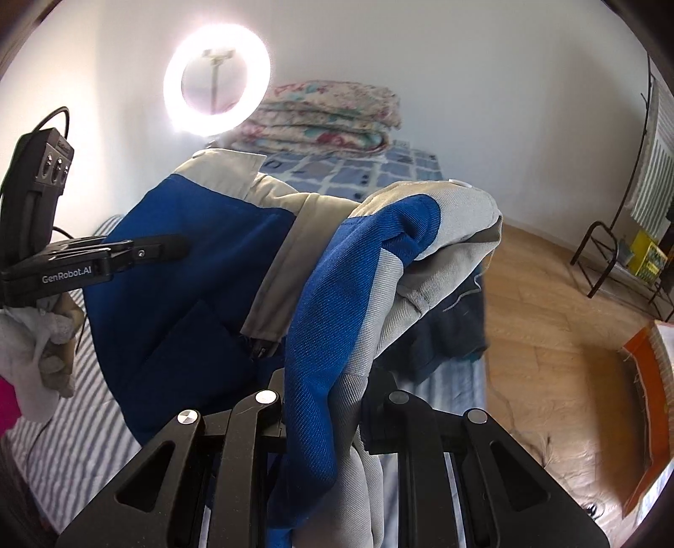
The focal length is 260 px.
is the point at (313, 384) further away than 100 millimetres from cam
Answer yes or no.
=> No.
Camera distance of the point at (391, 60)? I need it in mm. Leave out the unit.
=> 1004
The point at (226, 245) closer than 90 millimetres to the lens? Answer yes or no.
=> No.
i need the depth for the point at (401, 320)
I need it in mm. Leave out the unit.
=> 116
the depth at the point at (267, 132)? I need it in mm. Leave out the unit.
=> 974
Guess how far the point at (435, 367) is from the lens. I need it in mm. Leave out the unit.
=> 322
